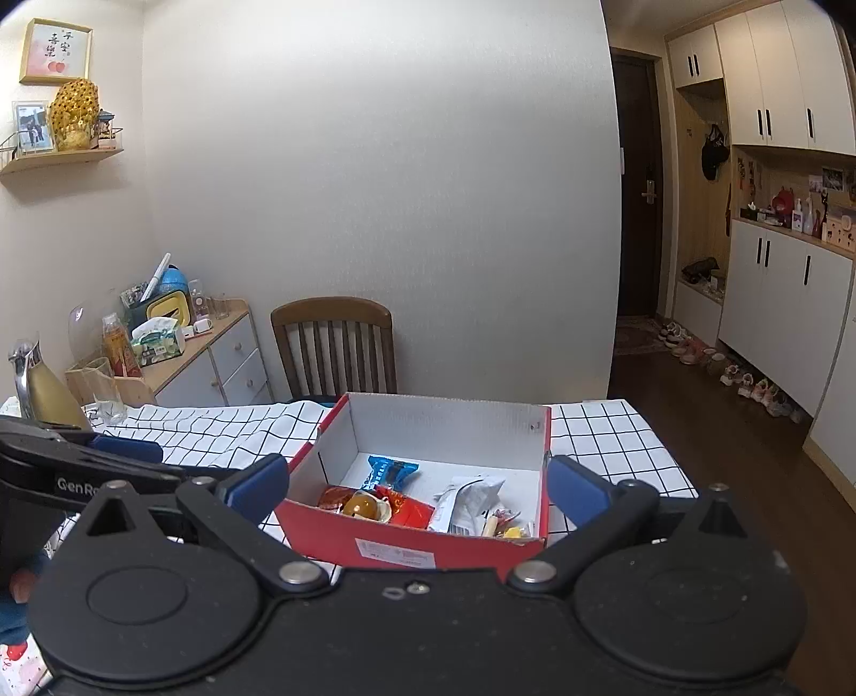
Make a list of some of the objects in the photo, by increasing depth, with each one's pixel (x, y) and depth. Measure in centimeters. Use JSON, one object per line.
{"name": "red snack packet", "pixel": [408, 512], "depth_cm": 39.3}
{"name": "brown round snack", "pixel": [362, 504], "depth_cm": 40.2}
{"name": "white plastic packet", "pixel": [462, 508], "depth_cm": 40.4}
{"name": "red snack packet", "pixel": [333, 497], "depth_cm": 43.6}
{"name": "blue snack packet", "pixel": [391, 474], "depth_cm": 49.1}
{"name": "red cardboard box", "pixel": [447, 438], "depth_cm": 53.1}
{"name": "orange bottle", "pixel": [118, 350], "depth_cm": 77.1}
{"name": "brown wooden chair", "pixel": [338, 336], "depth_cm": 131.9}
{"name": "shoe", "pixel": [745, 390], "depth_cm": 171.8}

